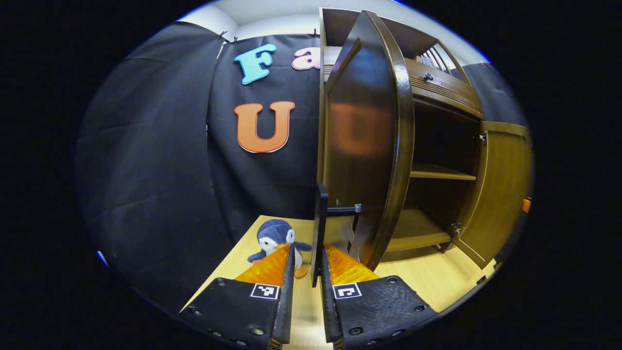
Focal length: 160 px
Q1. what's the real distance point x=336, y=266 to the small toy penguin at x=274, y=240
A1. around 276 millimeters

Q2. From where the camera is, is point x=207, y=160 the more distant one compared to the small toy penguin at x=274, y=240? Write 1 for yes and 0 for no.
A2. 1

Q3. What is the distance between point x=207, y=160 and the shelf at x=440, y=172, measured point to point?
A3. around 886 millimeters

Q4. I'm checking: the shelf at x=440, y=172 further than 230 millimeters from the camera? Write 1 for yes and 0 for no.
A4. 1

